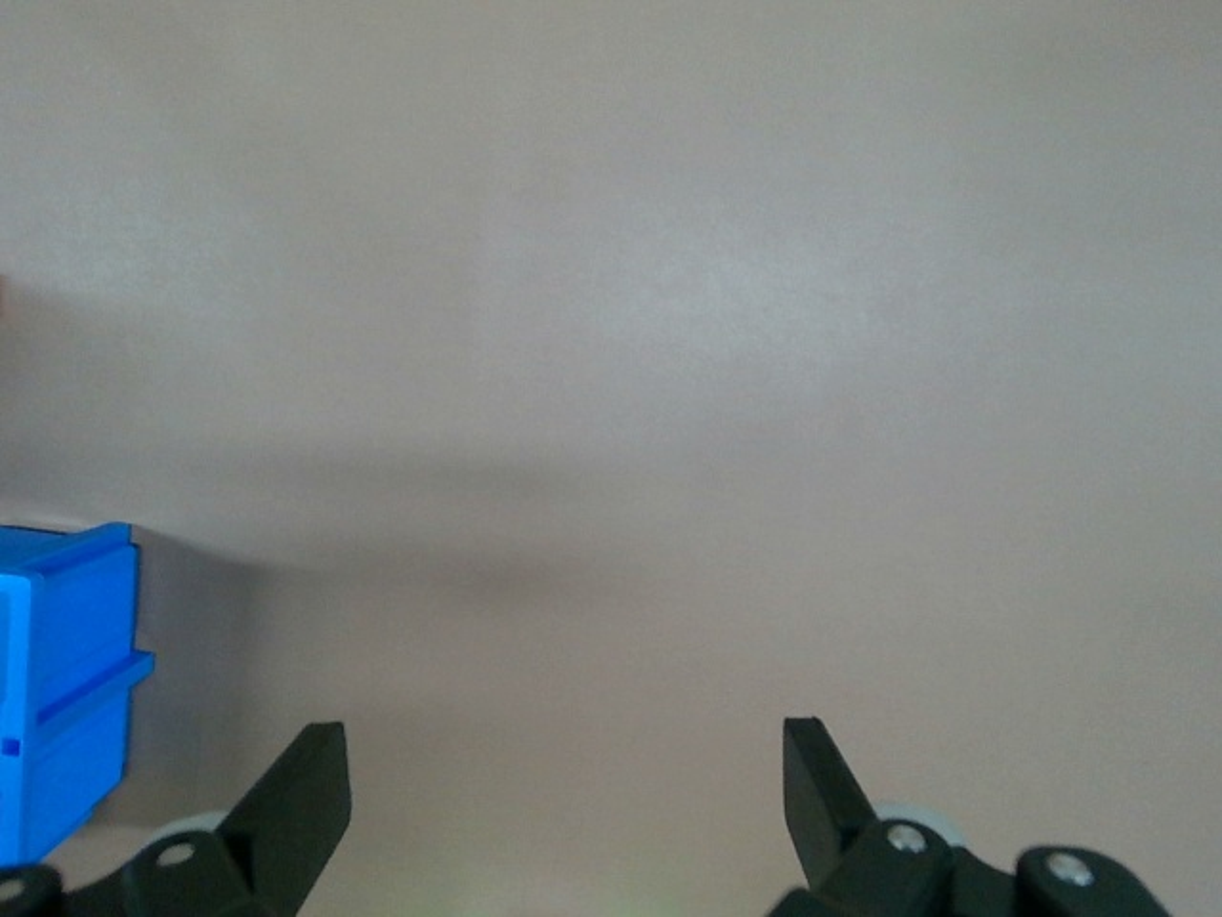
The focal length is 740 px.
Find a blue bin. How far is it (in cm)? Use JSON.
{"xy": [69, 663], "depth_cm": 56.5}
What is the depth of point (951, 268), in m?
0.614
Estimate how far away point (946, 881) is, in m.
0.097
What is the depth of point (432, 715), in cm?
67.1
